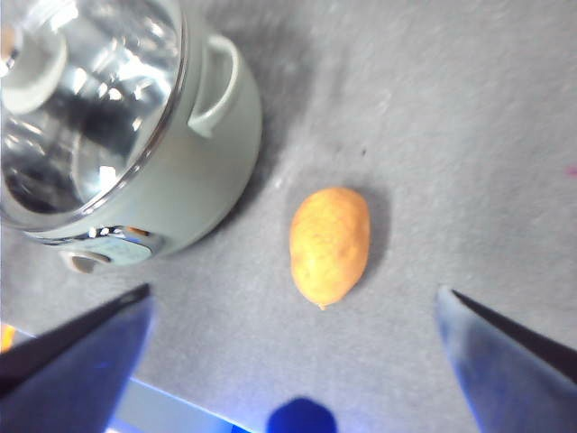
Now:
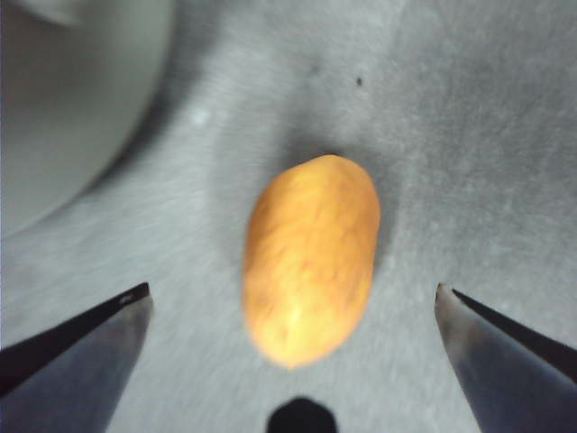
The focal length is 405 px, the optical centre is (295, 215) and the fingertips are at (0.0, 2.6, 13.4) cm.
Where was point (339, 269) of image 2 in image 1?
[333, 237]
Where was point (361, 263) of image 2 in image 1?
[348, 235]
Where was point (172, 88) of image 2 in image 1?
[263, 171]
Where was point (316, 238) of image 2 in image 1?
[321, 223]
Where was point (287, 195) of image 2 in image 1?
[307, 204]
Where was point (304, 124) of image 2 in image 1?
[333, 180]
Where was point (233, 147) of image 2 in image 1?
[295, 197]
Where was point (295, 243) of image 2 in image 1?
[310, 226]
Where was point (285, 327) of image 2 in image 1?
[308, 270]
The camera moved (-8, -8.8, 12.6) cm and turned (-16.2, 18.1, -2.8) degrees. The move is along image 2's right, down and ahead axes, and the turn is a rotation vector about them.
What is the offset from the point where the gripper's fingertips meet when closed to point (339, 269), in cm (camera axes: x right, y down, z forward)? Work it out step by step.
Same point in image 1: (333, 237)
Lens distortion: small
Corrected for the turn = (333, 237) rotated by (16.2, -18.1, 2.8) degrees = (204, 118)
Disparity in y = 118 − 269 = -151 px
Pixels from centre = 118 − 215 = -97 px
Depth = (focal length × move down − pixels from centre × move ahead) ÷ disparity = (405 × (-8.8) − (-97) × 12.6) ÷ (-151) = (-3564 − (-1222.2)) ÷ (-151) = -2341.8 ÷ (-151) = 15.5 cm
Right of the camera = (x − centre x) × depth ÷ focal length = (339 − 295) × 15.5 ÷ 405 = 1.7 cm
Down from the camera = (y − centre y) × depth ÷ focal length = (269 − 215) × 15.5 ÷ 405 = 2.1 cm
From the fingertips = (right, down, depth) − fingertips = (1.7, 2.1, 15.5) − (0.0, 2.6, 13.4) = (1.7, -0.5, 2.1) cm
Between the fingers? no
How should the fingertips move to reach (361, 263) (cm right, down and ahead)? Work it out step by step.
Same point in image 1: (348, 235)
Lens distortion: small
Corrected for the turn = (348, 235) rotated by (16.2, -18.1, 2.8) degrees = (220, 117)
Disparity in y = 117 − 263 = -146 px
Pixels from centre = 117 − 215 = -98 px
Depth = (focal length × move down − pixels from centre × move ahead) ÷ disparity = (405 × (-8.8) − (-98) × 12.6) ÷ (-146) = (-3564 − (-1234.8)) ÷ (-146) = -2329.2 ÷ (-146) = 16.0 cm
Right of the camera = (x − centre x) × depth ÷ focal length = (361 − 295) × 16.0 ÷ 405 = 2.6 cm
Down from the camera = (y − centre y) × depth ÷ focal length = (263 − 215) × 16.0 ÷ 405 = 1.9 cm
From the fingertips = (right, down, depth) − fingertips = (2.6, 1.9, 16.0) − (0.0, 2.6, 13.4) = (2.6, -0.7, 2.6) cm
Between the fingers? no
